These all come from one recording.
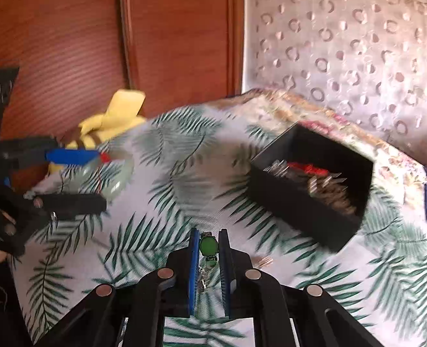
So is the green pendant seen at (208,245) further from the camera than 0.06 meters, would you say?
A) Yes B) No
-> A
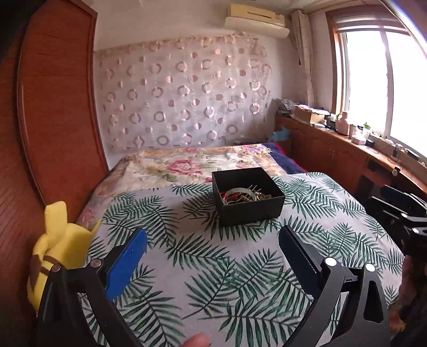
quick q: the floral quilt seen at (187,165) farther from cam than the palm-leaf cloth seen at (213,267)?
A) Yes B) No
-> A
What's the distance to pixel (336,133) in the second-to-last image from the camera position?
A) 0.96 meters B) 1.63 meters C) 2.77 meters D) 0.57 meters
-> A
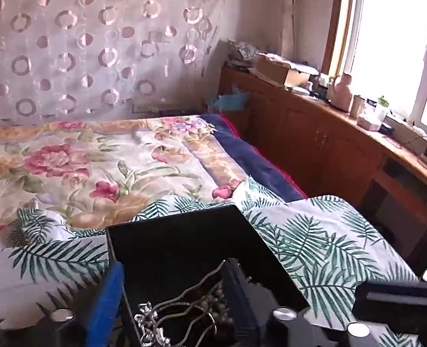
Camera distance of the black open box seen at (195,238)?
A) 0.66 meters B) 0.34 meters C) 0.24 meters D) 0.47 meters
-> C
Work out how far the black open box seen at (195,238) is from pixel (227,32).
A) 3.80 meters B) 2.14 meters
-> B
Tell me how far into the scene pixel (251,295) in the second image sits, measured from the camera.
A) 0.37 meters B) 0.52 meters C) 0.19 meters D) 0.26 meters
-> C
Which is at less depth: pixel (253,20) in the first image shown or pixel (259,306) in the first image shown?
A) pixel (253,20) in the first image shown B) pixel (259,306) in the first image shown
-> B
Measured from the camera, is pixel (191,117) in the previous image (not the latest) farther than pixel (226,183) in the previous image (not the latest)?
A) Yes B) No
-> A
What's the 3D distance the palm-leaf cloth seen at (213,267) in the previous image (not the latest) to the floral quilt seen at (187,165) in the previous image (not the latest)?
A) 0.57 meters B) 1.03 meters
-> B
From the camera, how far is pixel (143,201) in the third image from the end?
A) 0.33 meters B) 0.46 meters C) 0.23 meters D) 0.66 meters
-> C
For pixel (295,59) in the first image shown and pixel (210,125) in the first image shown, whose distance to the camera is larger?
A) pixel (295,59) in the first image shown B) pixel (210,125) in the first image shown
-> A
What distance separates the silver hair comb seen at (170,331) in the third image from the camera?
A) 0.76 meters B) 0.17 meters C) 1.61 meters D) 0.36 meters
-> B
